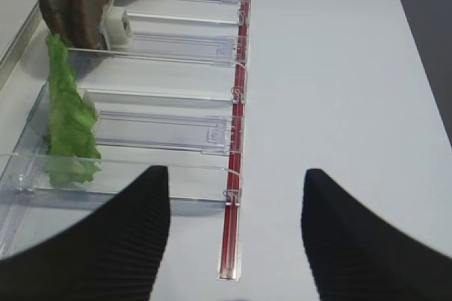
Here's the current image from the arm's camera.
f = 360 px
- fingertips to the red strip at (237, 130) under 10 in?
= Yep.
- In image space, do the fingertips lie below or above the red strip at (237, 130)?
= Below.
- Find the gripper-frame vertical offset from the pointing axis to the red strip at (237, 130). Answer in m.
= down 0.075
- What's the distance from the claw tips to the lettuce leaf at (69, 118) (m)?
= 0.178
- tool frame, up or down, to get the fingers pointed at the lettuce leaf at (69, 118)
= down
